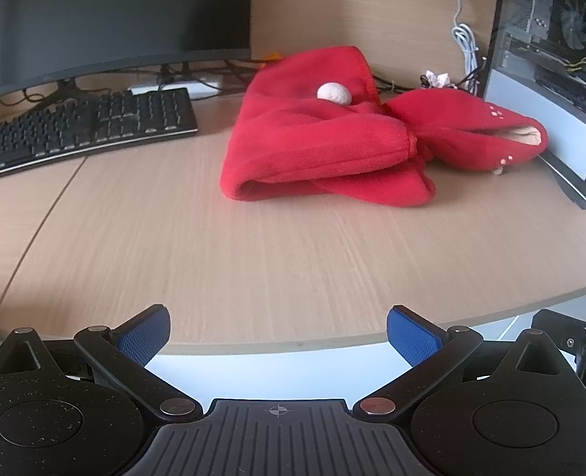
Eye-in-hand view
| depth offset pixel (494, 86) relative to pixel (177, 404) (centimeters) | 49.9 |
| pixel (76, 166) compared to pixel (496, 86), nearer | pixel (76, 166) |
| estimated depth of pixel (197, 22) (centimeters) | 42.0 |
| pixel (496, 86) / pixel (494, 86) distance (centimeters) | 0.5 |
